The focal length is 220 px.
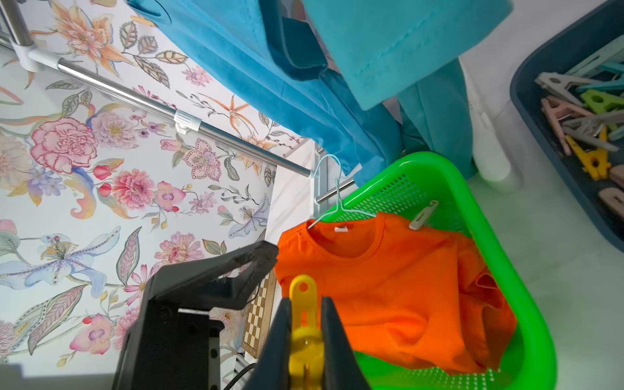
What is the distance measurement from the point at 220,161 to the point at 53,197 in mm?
495

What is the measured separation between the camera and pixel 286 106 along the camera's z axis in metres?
0.505

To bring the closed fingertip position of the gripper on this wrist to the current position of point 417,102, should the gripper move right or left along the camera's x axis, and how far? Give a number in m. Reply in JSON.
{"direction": "right", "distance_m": 0.116}

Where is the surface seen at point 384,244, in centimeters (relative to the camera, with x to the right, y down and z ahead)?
(12.6, 8.4, 34.3)

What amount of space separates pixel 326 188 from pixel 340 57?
1.715 ft

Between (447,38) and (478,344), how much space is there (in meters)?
0.278

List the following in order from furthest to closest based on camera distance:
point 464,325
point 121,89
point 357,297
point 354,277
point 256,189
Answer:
point 256,189 > point 121,89 > point 354,277 > point 357,297 > point 464,325

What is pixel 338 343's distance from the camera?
6.9 cm

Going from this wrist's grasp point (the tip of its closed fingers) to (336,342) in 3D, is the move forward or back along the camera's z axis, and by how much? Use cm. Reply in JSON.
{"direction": "back", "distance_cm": 2.6}

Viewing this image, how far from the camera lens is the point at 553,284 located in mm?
232

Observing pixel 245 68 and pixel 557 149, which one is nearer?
pixel 557 149

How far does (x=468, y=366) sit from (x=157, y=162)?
95.2 centimetres

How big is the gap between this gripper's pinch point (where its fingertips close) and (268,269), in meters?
0.060

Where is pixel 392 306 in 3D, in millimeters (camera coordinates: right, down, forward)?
(113, 143, 280)

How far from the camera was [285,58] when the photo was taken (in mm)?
156

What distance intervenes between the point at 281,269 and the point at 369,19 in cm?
46.4

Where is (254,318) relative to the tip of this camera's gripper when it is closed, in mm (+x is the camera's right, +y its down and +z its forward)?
(-161, 340, 604)

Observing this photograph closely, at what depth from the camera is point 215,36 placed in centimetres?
32.8

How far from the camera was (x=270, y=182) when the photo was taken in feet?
3.448

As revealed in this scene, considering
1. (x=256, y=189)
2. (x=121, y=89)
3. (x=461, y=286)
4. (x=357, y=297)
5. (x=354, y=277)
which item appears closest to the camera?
(x=461, y=286)

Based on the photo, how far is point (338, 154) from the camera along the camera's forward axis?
0.590 m

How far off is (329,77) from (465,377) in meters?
0.337

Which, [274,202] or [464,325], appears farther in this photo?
[274,202]

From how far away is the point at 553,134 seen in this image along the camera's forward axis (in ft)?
0.850

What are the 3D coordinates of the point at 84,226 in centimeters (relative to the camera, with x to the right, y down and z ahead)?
(-65.9, 11.0, 65.0)

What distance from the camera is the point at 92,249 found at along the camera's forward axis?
649 millimetres

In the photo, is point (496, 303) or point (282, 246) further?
point (282, 246)
